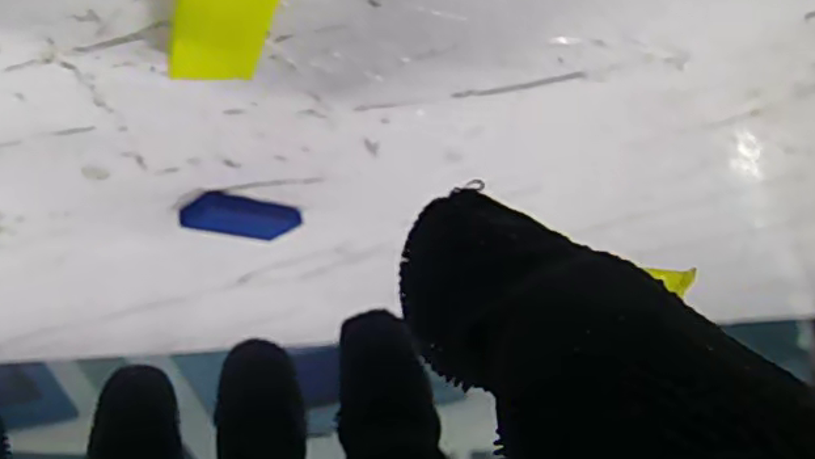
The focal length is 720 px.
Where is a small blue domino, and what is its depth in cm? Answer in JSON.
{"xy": [219, 213], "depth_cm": 24.0}
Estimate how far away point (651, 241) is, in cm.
35.7
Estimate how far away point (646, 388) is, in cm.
6.1
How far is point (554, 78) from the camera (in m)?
0.197
